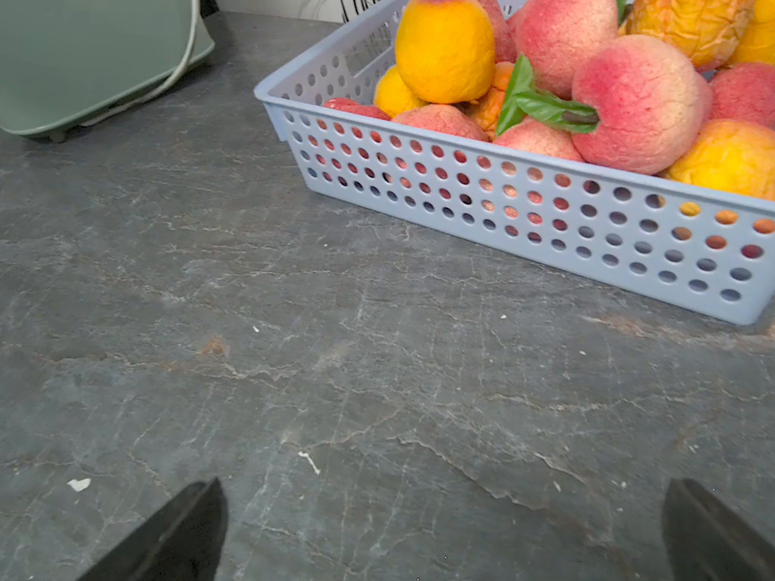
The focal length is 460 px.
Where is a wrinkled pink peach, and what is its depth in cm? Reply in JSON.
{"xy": [640, 81], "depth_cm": 22.0}
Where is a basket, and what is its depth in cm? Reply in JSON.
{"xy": [699, 248], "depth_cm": 22.0}
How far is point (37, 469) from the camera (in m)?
0.234
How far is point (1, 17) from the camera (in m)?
0.411
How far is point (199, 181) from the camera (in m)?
0.399
